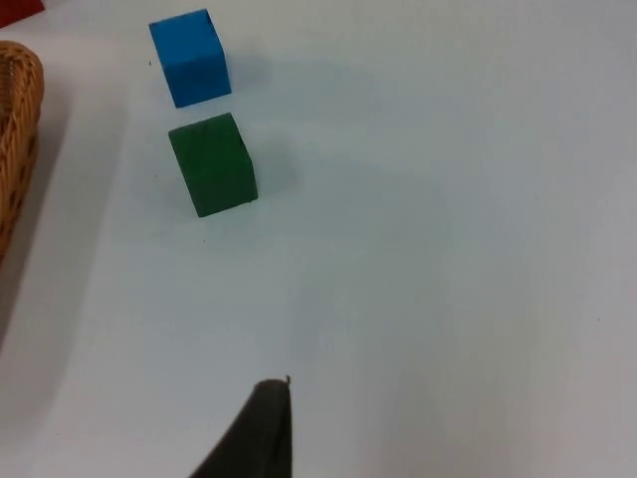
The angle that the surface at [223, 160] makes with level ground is 1 deg.
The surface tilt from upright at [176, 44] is 89 deg.
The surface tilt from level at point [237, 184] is 89 deg.
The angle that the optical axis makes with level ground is 62 deg.
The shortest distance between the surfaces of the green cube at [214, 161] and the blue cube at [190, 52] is 57 millimeters.
